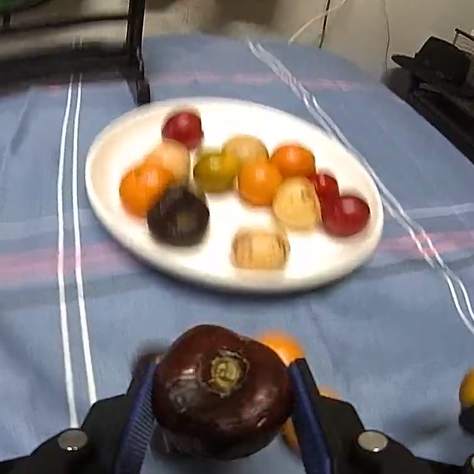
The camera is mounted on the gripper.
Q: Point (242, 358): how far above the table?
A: about 11.3 cm
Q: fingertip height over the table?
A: about 9.2 cm
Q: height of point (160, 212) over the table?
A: about 3.5 cm
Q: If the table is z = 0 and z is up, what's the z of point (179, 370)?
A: about 10.8 cm
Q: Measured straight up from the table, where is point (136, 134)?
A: about 1.8 cm
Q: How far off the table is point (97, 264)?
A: about 0.0 cm
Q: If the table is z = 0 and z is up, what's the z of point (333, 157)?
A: about 1.5 cm
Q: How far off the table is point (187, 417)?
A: about 10.7 cm
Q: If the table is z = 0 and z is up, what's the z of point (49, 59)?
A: about 4.1 cm
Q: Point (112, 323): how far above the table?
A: about 0.0 cm
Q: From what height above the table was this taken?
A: about 21.3 cm
